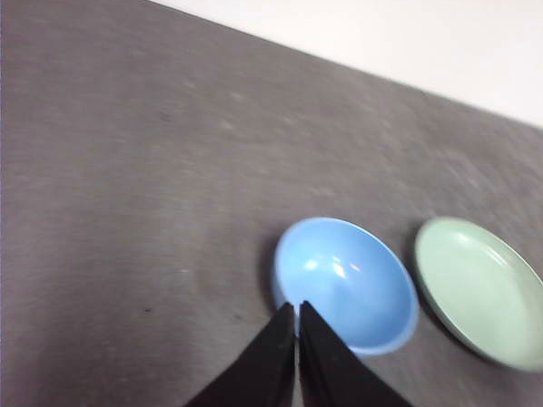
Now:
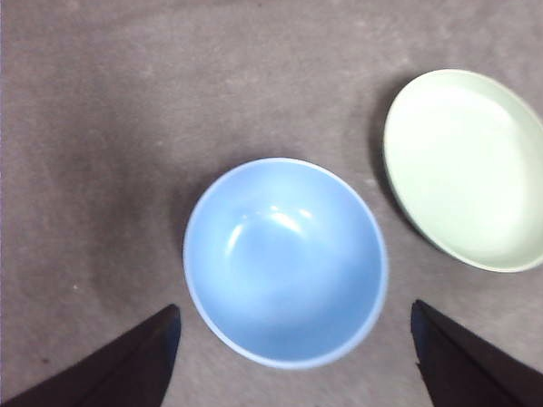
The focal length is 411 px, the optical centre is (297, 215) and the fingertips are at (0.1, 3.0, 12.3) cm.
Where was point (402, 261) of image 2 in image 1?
[423, 340]
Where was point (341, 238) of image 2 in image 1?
[381, 293]
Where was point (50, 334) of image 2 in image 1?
[157, 294]
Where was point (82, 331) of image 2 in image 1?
[181, 300]
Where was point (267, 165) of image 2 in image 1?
[340, 222]
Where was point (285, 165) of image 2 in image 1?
[351, 228]
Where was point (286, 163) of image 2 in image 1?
[352, 227]
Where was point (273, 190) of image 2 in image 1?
[338, 245]
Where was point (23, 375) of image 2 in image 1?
[130, 315]
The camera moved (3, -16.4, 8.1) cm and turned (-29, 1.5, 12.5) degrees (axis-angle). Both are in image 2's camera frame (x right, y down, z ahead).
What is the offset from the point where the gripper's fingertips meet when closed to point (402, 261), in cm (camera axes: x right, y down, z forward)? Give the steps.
In image 1: (423, 340)
Lens distortion: small
Corrected for the turn = (423, 340) rotated by (29, -1.5, -12.5) degrees = (411, 100)
Shift in y = 100 − 261 = -161 px
Pixels from centre = 100 − 215 = -115 px
Depth = (focal length × move down − pixels from centre × move ahead) ÷ shift = (411 × (-16.4) − (-115) × 8.1) ÷ (-161) = (-6740.4 − (-931.5)) ÷ (-161) = -5808.9 ÷ (-161) = 36.1 cm
Right of the camera = (x − centre x) × depth ÷ focal length = (402 − 297) × 36.1 ÷ 411 = 9.2 cm
Down from the camera = (y − centre y) × depth ÷ focal length = (261 − 215) × 36.1 ÷ 411 = 4.0 cm
Offset = (right, down, depth) − fingertips = (9.2, 4.0, 36.1) − (0.1, 3.0, 12.3) = (9.1, 1.0, 23.8) cm
If I closed now, would that point be between the fingertips? no
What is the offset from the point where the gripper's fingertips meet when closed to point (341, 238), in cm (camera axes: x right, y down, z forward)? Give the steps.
In image 1: (381, 293)
Lens distortion: small
Corrected for the turn = (381, 293) rotated by (29, -1.5, -12.5) degrees = (365, 61)
Shift in y = 61 − 238 = -177 px
Pixels from centre = 61 − 215 = -154 px
Depth = (focal length × move down − pixels from centre × move ahead) ÷ shift = (411 × (-16.4) − (-154) × 8.1) ÷ (-177) = (-6740.4 − (-1247.4)) ÷ (-177) = -5493 ÷ (-177) = 31.0 cm
Right of the camera = (x − centre x) × depth ÷ focal length = (341 − 297) × 31.0 ÷ 411 = 3.3 cm
Down from the camera = (y − centre y) × depth ÷ focal length = (238 − 215) × 31.0 ÷ 411 = 1.7 cm
Offset = (right, down, depth) − fingertips = (3.3, 1.7, 31.0) − (0.1, 3.0, 12.3) = (3.2, -1.3, 18.7) cm
If I closed now, would that point be between the fingertips? no
